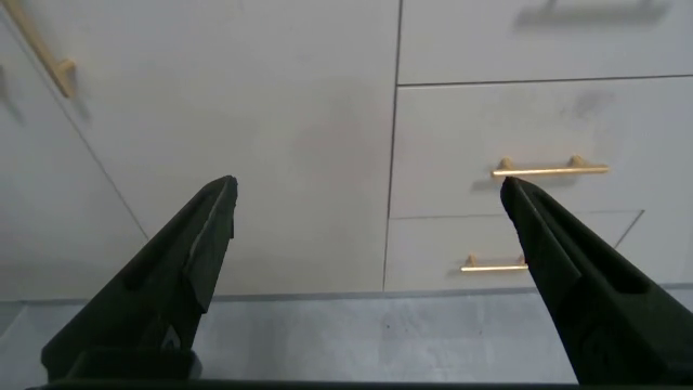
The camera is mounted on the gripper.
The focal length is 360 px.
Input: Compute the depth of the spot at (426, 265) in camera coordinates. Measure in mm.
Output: 564
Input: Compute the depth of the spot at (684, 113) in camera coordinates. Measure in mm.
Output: 382
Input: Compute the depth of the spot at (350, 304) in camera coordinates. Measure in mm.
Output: 695
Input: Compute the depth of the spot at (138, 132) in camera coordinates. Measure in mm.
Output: 389
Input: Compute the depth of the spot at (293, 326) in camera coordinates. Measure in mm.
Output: 682
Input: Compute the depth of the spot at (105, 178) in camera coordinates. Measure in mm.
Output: 434
